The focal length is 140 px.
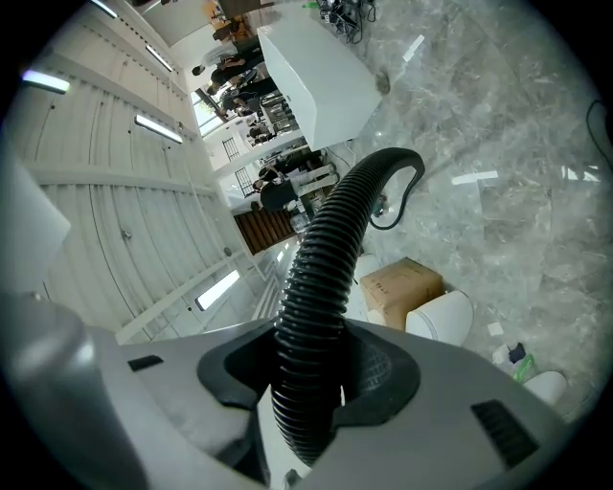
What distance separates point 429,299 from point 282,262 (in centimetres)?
555.9

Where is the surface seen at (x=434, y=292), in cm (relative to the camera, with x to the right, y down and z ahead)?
(113.5, 41.1, 103.9)

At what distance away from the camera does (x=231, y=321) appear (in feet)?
7.48

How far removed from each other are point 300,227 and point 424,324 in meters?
4.02

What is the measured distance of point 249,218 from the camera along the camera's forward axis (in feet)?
13.78

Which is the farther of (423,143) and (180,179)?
(180,179)

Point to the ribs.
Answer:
[321, 288]

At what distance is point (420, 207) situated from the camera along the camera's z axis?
40.10 inches

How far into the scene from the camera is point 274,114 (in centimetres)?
283.4

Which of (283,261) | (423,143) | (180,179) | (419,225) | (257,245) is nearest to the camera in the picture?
(423,143)

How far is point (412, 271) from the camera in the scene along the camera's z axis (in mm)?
1271

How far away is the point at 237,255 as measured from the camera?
3.18 meters

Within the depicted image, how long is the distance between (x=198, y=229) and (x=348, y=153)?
2.94 metres

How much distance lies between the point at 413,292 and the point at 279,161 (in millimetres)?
3291

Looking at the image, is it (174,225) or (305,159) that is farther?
(305,159)

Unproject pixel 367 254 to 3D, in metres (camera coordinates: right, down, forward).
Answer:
(1.249, 0.151, 2.983)

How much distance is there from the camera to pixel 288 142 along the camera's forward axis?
10.089ft

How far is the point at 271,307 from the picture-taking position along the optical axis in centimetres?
333.4
